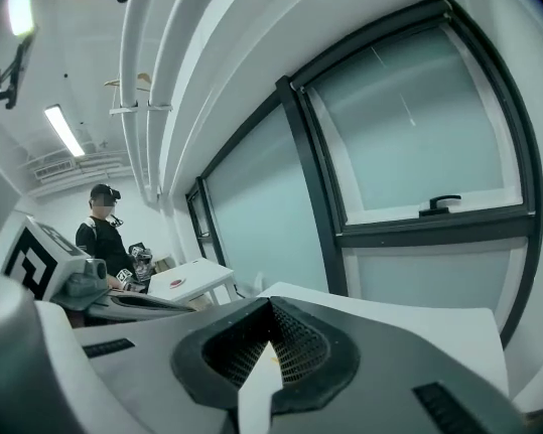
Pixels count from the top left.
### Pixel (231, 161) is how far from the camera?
Its depth is about 1.392 metres.

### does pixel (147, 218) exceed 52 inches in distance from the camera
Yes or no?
Yes

